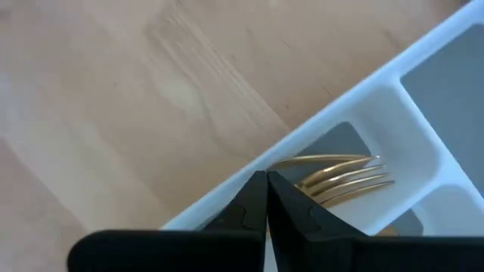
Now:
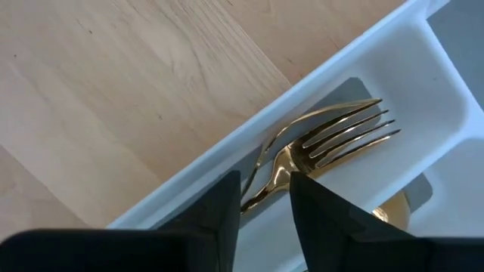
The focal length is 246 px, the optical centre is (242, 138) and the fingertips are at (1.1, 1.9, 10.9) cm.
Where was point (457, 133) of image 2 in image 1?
[434, 179]
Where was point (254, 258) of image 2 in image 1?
out of view
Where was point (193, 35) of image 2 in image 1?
[202, 85]
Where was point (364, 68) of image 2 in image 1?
[353, 114]
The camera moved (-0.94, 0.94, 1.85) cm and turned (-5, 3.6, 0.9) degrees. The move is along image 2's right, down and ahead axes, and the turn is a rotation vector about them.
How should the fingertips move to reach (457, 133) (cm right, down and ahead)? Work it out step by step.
In image 1: (434, 179)
Lens distortion: small
Corrected for the turn = (434, 179) rotated by (5, -3.6, -0.9) degrees = (409, 153)
Disparity in x = 409 - 457 = -48 px
Pixels from centre = 409 - 242 = 167 px
Depth = (focal length * move right - pixels from centre * move ahead) / disparity = (246 * (-0.94) - 167 * 1.85) / (-48) = (-231.24 - 308.95) / (-48) = -540.19 / (-48) = 11.3 cm
Right of the camera = (x - centre x) * depth / focal length = (457 - 242) * 11.3 / 246 = 9.9 cm
Down from the camera = (y - centre y) * depth / focal length = (133 - 138) * 11.3 / 246 = -0.2 cm
Offset = (right, down, depth) - fingertips = (9.9, -0.2, 11.3) - (1.1, 1.9, 10.9) = (8.8, -2.1, 0.4) cm
Between the fingers? no
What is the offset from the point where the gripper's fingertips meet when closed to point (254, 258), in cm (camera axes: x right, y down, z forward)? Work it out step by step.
In image 1: out of view, so can't triangulate
Estimated depth ~ 13.7 cm
Right of the camera = (x - centre x) * depth / focal length = (254 - 242) * 13.7 / 246 = 0.7 cm
Down from the camera = (y - centre y) * depth / focal length = (258 - 138) * 13.7 / 246 = 6.7 cm
Offset = (right, down, depth) - fingertips = (0.7, 6.7, 13.7) - (1.1, 1.9, 10.9) = (-0.4, 4.8, 2.8) cm
Between the fingers? no
